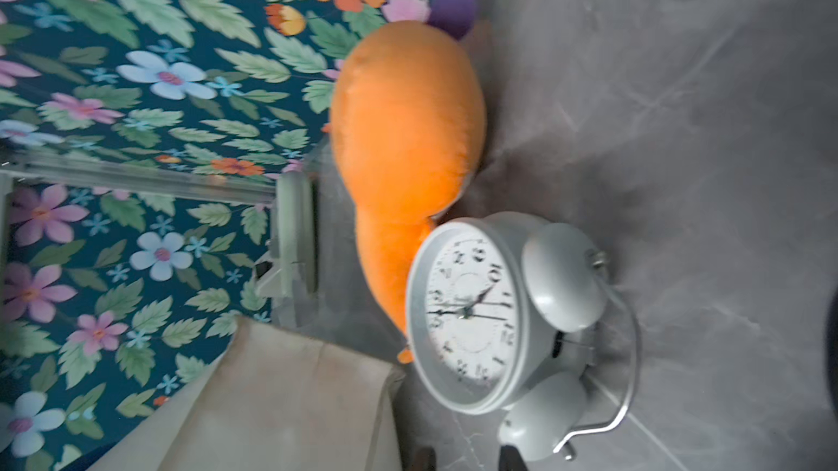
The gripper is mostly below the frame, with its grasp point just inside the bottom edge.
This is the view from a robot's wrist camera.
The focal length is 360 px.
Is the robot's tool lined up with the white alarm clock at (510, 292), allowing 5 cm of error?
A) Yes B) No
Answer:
A)
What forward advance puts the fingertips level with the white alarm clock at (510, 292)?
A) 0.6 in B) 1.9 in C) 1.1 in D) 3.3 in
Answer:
D)
